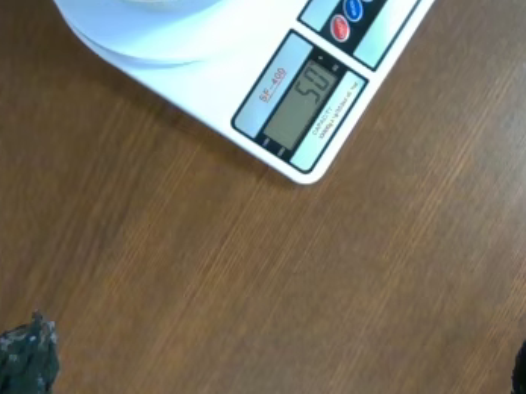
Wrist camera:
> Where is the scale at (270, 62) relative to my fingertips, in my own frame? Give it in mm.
Left: 13 mm / up: 8 mm / forward: 219 mm.
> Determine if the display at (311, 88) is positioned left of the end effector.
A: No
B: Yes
A
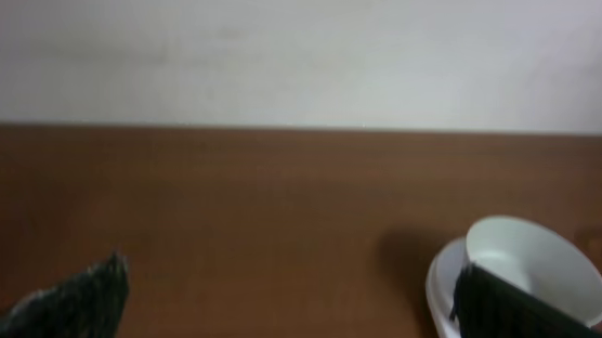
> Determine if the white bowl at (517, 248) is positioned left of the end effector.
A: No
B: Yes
A
